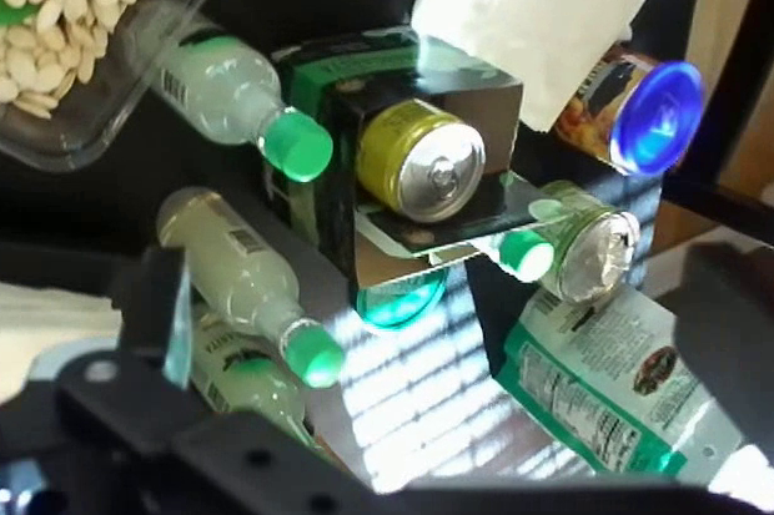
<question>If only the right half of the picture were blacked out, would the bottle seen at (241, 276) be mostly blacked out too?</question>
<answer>No.</answer>
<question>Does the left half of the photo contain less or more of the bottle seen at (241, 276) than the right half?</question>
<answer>More.</answer>
